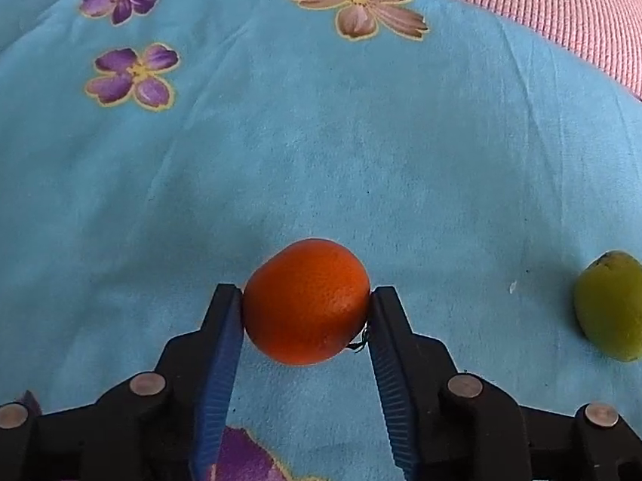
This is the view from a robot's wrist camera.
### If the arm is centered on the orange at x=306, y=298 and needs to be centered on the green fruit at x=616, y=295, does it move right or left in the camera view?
Right.

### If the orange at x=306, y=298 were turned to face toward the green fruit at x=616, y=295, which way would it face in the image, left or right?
Right.

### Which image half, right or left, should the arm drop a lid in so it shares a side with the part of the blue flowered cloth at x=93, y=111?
Left.

